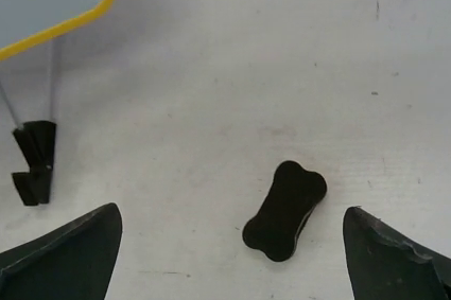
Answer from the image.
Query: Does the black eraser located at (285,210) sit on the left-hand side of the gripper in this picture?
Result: no
